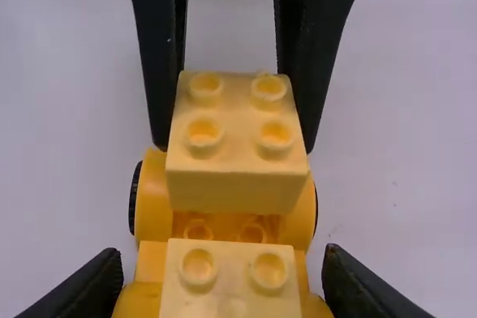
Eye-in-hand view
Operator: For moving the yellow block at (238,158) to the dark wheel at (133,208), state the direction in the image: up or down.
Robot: down
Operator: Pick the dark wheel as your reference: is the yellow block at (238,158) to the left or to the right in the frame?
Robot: right
